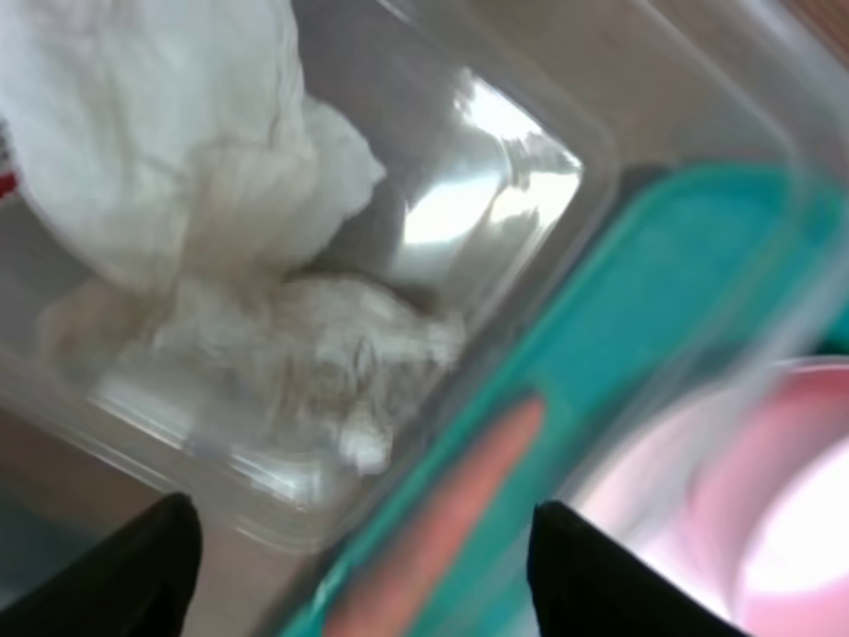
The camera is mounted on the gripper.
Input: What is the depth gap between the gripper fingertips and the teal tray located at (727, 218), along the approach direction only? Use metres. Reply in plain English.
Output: In the gripper's forward direction, the gap from the tips to the teal tray located at (727, 218) measures 0.126 metres.
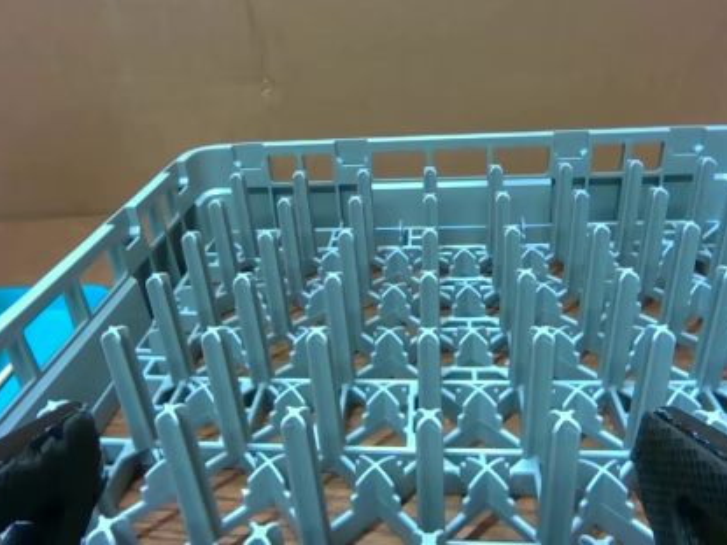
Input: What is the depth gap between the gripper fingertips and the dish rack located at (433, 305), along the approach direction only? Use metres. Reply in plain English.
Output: In the gripper's forward direction, the gap from the tips to the dish rack located at (433, 305) measures 0.265 metres.
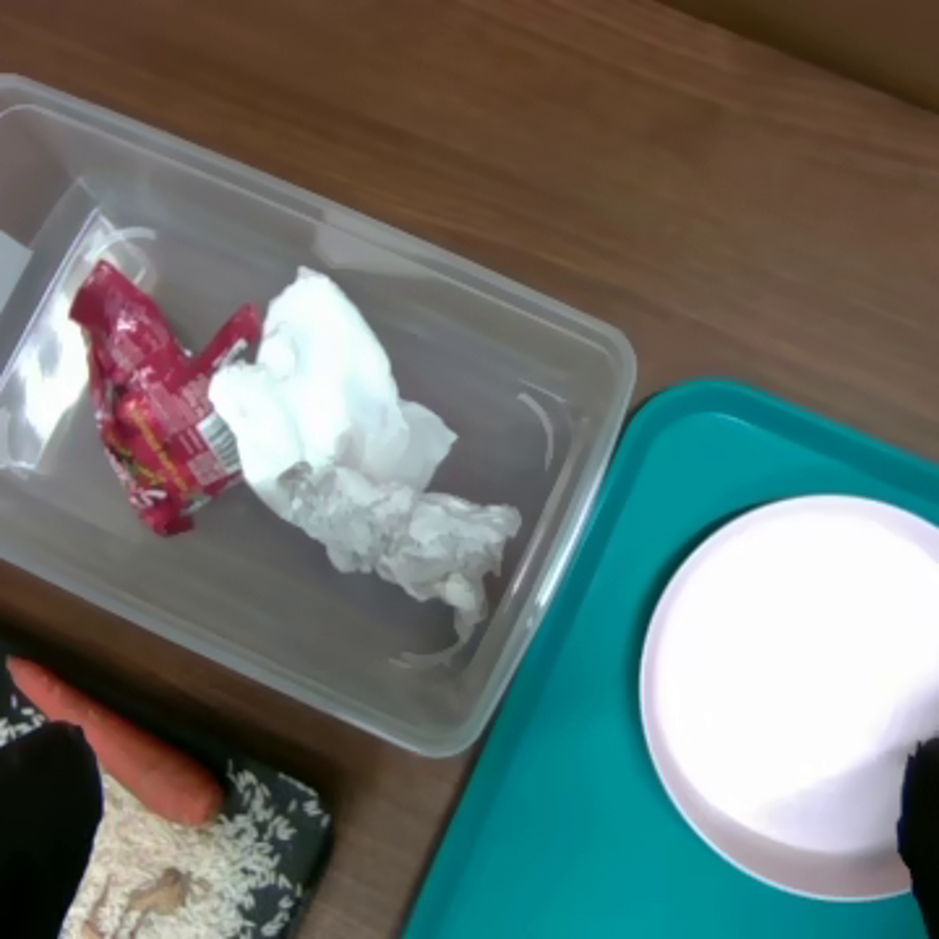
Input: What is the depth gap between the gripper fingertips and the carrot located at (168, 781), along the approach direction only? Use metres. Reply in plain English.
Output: In the gripper's forward direction, the gap from the tips to the carrot located at (168, 781) measures 0.221 metres.
